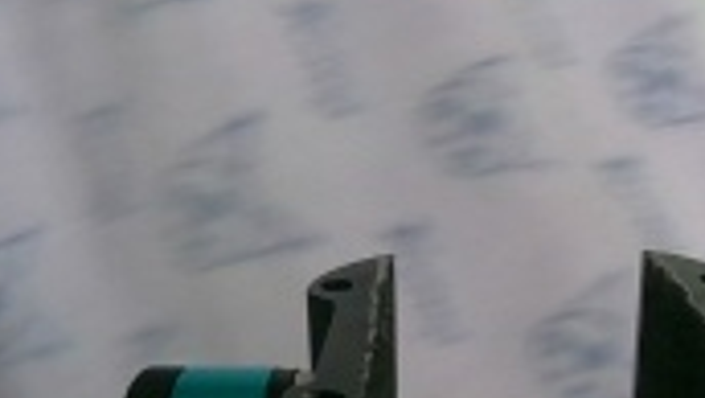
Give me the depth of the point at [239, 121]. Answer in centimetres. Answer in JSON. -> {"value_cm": 20.4}
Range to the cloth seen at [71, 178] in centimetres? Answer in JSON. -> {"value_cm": 19.2}
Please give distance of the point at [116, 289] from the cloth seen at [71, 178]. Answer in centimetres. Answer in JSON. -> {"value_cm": 2.5}
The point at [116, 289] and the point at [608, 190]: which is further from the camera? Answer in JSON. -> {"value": "point at [608, 190]"}
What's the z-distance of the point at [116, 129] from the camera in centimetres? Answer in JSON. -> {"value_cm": 19.7}
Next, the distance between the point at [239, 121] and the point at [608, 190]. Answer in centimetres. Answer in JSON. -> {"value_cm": 9.0}
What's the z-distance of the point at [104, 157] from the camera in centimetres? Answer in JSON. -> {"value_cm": 19.5}
